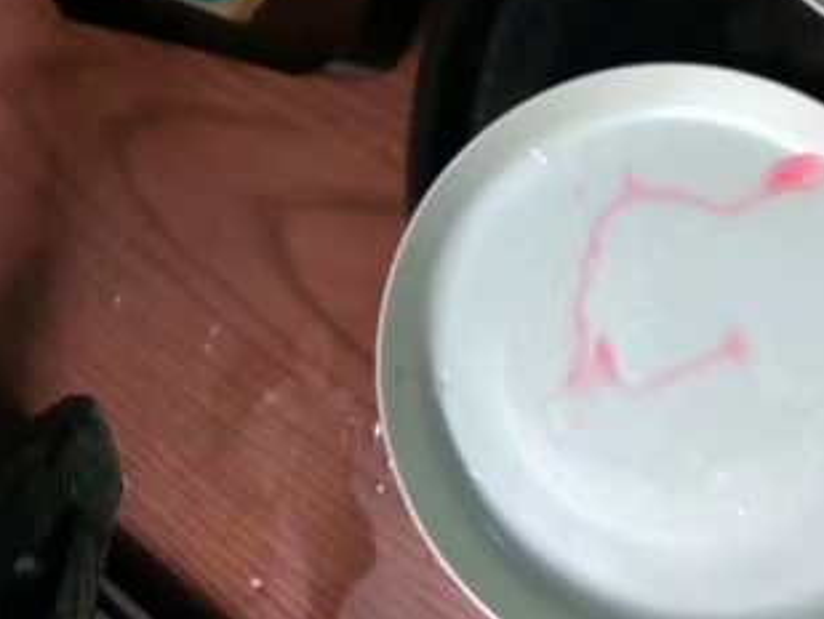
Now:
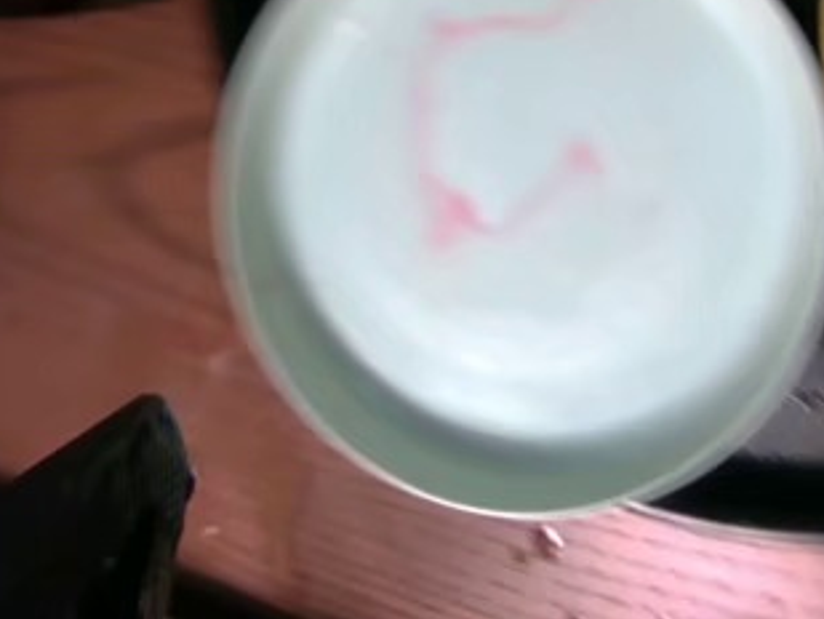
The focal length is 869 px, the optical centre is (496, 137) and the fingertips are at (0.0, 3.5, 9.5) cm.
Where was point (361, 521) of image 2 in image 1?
out of view
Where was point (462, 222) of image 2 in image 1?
[600, 370]
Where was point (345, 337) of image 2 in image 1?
[457, 443]
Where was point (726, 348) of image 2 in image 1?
out of view
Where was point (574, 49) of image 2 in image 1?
[752, 243]
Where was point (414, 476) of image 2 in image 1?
[493, 601]
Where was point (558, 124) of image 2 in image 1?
[719, 307]
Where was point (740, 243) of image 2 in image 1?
out of view
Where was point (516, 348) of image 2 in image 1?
[621, 506]
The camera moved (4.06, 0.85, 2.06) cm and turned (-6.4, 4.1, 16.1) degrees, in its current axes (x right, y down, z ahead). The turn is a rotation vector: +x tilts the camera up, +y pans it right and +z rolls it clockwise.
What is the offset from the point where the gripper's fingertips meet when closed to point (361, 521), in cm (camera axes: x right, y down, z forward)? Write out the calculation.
Same point in image 1: out of view, so can't triangulate
Estimated depth ~ 31.8 cm
Right of the camera = (x - centre x) * depth / focal length = (361 - 496) * 31.8 / 869 = -4.9 cm
Down from the camera = (y - centre y) * depth / focal length = (521 - 137) * 31.8 / 869 = 14.1 cm
From the fingertips = (right, down, depth) - fingertips = (-4.9, 14.1, 31.8) - (0.0, 3.5, 9.5) = (-4.9, 10.6, 22.3) cm
Would closing now pinch that exact spot? no
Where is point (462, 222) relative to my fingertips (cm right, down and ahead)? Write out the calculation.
Same point in image 1: (600, 370)
Lens distortion: small
With the camera's turn undone = (600, 370) rotated by (6.4, -4.1, -16.1) degrees = (582, 240)
Parallax in x = 582 - 462 = 120 px
Pixels from centre = 582 - 496 = 86 px
Depth = (focal length * move right - pixels from centre * move ahead) / parallax = (869 * 4.06 - 86 * 2.06) / 120 = (3528.14 - 177.16) / 120 = 3350.98 / 120 = 27.9 cm
Right of the camera = (x - centre x) * depth / focal length = (462 - 496) * 27.9 / 869 = -1.1 cm
Down from the camera = (y - centre y) * depth / focal length = (222 - 137) * 27.9 / 869 = 2.7 cm
From the fingertips = (right, down, depth) - fingertips = (-1.1, 2.7, 27.9) - (0.0, 3.5, 9.5) = (-1.1, -0.8, 18.4) cm
Would closing now pinch that exact spot? no
